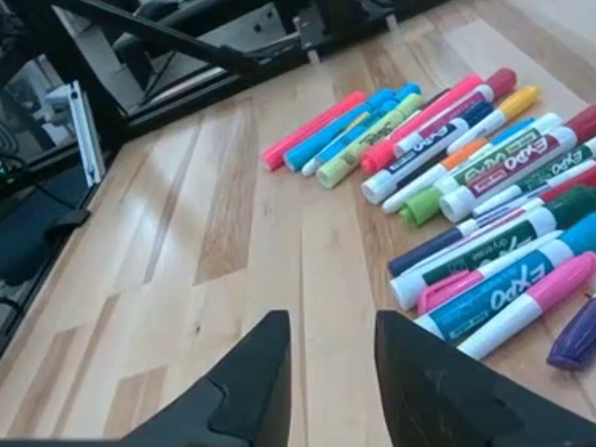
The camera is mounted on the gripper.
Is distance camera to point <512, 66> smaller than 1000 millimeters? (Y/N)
Y
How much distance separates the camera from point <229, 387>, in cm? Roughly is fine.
Roughly 7 centimeters.
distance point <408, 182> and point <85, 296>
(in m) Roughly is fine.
Best guess: 0.29 meters.
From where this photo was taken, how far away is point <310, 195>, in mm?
Approximately 426 millimeters.
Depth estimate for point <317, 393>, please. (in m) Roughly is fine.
0.27 meters, roughly.
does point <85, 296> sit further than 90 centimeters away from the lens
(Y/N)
N
